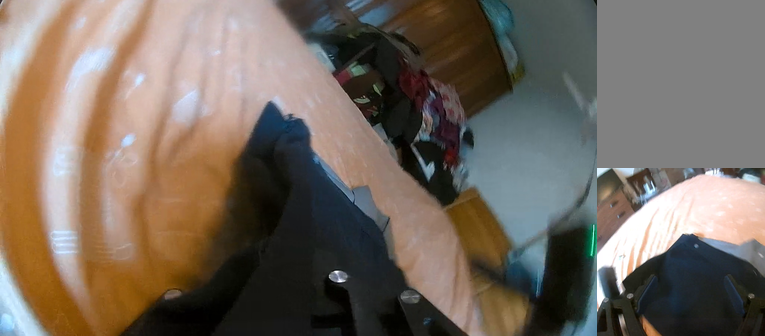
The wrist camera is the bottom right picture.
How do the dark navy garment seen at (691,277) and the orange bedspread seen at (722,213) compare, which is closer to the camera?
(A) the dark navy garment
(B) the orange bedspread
(A) the dark navy garment
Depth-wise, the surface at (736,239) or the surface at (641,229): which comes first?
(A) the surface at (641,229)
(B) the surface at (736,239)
(B) the surface at (736,239)
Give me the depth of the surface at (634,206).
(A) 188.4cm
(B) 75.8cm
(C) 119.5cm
(C) 119.5cm
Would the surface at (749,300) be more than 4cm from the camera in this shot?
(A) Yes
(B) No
(A) Yes
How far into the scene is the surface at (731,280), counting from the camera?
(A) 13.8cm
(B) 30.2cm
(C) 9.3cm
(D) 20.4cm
(C) 9.3cm
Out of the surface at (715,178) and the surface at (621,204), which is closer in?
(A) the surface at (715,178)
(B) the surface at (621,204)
(A) the surface at (715,178)
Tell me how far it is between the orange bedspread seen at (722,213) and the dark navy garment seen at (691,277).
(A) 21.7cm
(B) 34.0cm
(B) 34.0cm
